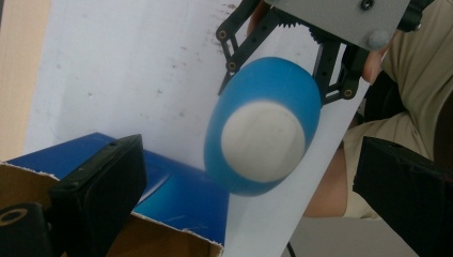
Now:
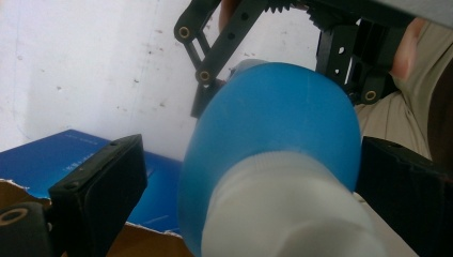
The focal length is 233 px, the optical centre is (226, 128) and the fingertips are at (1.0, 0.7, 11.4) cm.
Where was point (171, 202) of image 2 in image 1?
[187, 203]
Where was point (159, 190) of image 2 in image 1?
[177, 192]
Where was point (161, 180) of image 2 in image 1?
[177, 183]
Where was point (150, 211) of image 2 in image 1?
[169, 210]
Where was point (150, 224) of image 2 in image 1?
[169, 221]
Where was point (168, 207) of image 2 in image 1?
[185, 207]
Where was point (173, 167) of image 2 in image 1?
[189, 172]
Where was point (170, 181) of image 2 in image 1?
[185, 184]
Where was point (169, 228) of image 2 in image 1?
[186, 226]
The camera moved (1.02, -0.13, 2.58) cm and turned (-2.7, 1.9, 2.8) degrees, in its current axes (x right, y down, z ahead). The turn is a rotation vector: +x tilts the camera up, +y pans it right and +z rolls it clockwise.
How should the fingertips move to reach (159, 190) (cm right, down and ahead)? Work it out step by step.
Match in image 1: (177, 192)
Lens distortion: small
Without the rotation = (177, 192) rotated by (2.7, -1.9, -2.8) degrees = (172, 183)
Disparity in x = 172 - 159 = 13 px
Pixels from centre = 172 - 226 = -54 px
Depth = (focal length * move right - pixels from centre * move ahead) / disparity = (233 * 1.02 - (-54) * 2.58) / 13 = (237.66 - (-139.32)) / 13 = 376.98 / 13 = 29.0 cm
Right of the camera = (x - centre x) * depth / focal length = (159 - 226) * 29.0 / 233 = -8.3 cm
Down from the camera = (y - centre y) * depth / focal length = (190 - 128) * 29.0 / 233 = 7.7 cm
Offset = (right, down, depth) - fingertips = (-8.3, 7.7, 29.0) - (1.0, 0.7, 11.4) = (-9.3, 7.0, 17.6) cm
Between the fingers? no
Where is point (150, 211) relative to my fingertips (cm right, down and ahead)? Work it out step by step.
Match in image 1: (169, 210)
Lens distortion: small, but there's too little parallax to triangulate reliably
Depth: about 23.9 cm
Right of the camera = (x - centre x) * depth / focal length = (150 - 226) * 23.9 / 233 = -7.8 cm
Down from the camera = (y - centre y) * depth / focal length = (211 - 128) * 23.9 / 233 = 8.5 cm
Offset = (right, down, depth) - fingertips = (-7.8, 8.5, 23.9) - (1.0, 0.7, 11.4) = (-8.8, 7.8, 12.5) cm
Between the fingers? no
